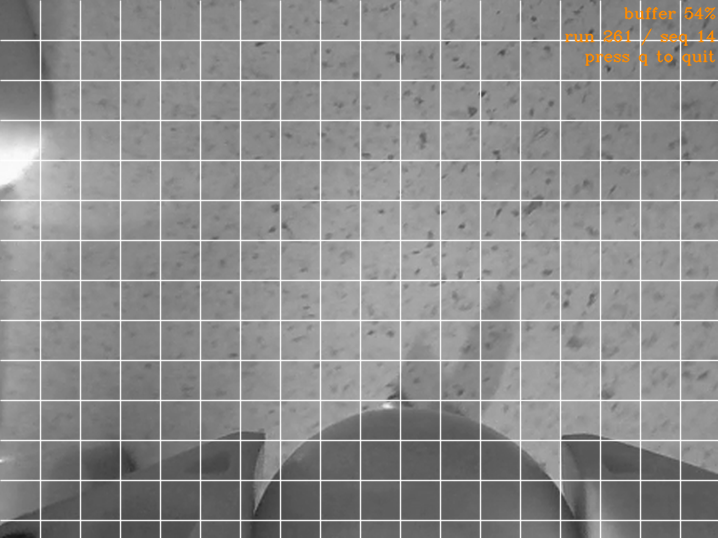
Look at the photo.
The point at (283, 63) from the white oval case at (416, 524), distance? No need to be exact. 0.21 m
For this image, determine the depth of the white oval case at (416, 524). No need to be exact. 0.07 m
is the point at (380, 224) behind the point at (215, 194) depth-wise no
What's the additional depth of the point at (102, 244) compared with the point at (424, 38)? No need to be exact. 0.11 m
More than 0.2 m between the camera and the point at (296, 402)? yes
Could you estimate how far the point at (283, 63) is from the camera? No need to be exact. 0.25 m
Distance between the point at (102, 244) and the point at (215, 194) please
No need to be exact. 0.09 m
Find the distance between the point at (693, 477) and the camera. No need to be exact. 0.07 m
